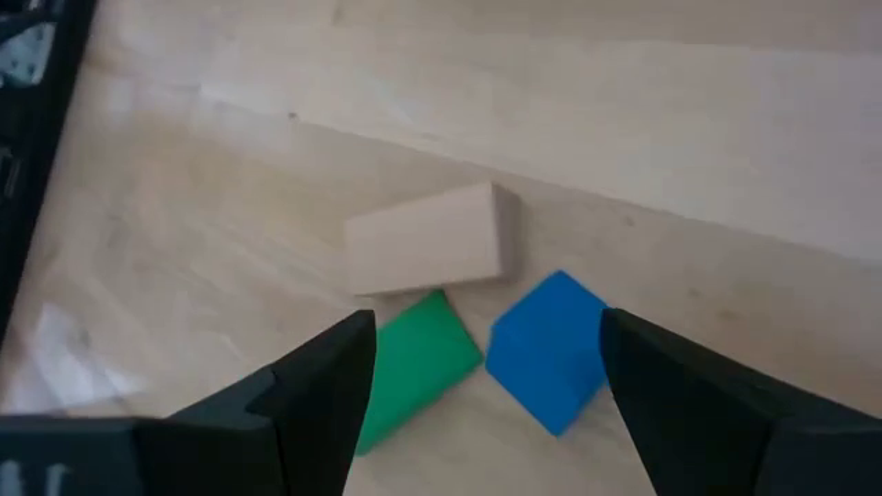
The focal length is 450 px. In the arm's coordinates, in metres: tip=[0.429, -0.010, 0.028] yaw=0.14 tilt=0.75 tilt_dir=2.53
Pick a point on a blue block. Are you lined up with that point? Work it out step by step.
Blue block: pixel (549, 349)
Spot straight below the gripper: (512, 323)
Error right in the image: about 0.009 m
Error up in the image: about -0.006 m
Image right, in the arm's axes = (cos(yaw), sin(yaw)) = (cos(0.14), sin(0.14)) = (0.990, 0.140)
Image up, in the arm's axes = (-sin(yaw), cos(yaw)) = (-0.140, 0.990)
Move = error right * image right + error up * image up = 0.009 * (0.990, 0.140) + (-0.006) * (-0.140, 0.990) = (0.010, -0.005) m
New position = tip + move = (0.429, -0.010) + (0.010, -0.005) = (0.439, -0.015) m
Length of the move = sqrt(0.010^2 + (-0.005)^2) = 0.011 m
Lined up (within 0.02 m)? 0.011 < 0.02, so yes
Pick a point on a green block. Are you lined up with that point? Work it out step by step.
Green block: pixel (414, 361)
Spot straight below the gripper: (512, 323)
Error right in the image: about -0.038 m
Error up in the image: about -0.013 m
Image right, in the arm's axes = (cos(yaw), sin(yaw)) = (cos(0.14), sin(0.14)) = (0.990, 0.140)
Image up, in the arm's axes = (-sin(yaw), cos(yaw)) = (-0.140, 0.990)
Move = error right * image right + error up * image up = -0.038 * (0.990, 0.140) + (-0.013) * (-0.140, 0.990) = (-0.036, -0.018) m
New position = tip + move = (0.429, -0.010) + (-0.036, -0.018) = (0.393, -0.028) m
Length of the move = sqrt((-0.036)^2 + (-0.018)^2) = 0.040 m
Lined up (within 0.02 m)? 0.040 >= 0.02, so no
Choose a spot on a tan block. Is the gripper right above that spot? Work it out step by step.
Tan block: pixel (427, 237)
Spot straight below the gripper: (512, 323)
Error right in the image: about -0.032 m
Error up in the image: about 0.027 m
Image right, in the arm's axes = (cos(yaw), sin(yaw)) = (cos(0.14), sin(0.14)) = (0.990, 0.140)
Image up, in the arm's axes = (-sin(yaw), cos(yaw)) = (-0.140, 0.990)
Move = error right * image right + error up * image up = -0.032 * (0.990, 0.140) + 0.027 * (-0.140, 0.990) = (-0.035, 0.022) m
New position = tip + move = (0.429, -0.010) + (-0.035, 0.022) = (0.394, 0.012) m
Length of the move = sqrt((-0.035)^2 + 0.022^2) = 0.041 m
Lined up (within 0.02 m)? 0.041 >= 0.02, so no
